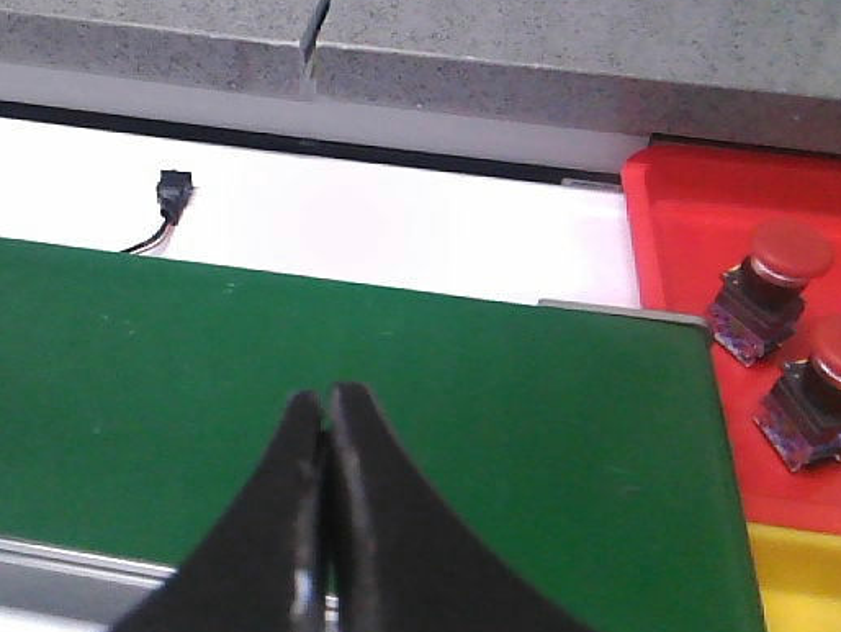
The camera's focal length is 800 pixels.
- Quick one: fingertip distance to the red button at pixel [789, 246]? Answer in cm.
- 36.0 cm
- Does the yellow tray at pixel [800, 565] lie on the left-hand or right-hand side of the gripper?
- right
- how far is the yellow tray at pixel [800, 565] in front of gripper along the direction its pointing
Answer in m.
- 0.177 m
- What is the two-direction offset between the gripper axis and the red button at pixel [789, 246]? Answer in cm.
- right: 22.3 cm and down: 7.5 cm
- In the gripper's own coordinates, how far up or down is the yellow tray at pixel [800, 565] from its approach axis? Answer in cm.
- down: 18.3 cm
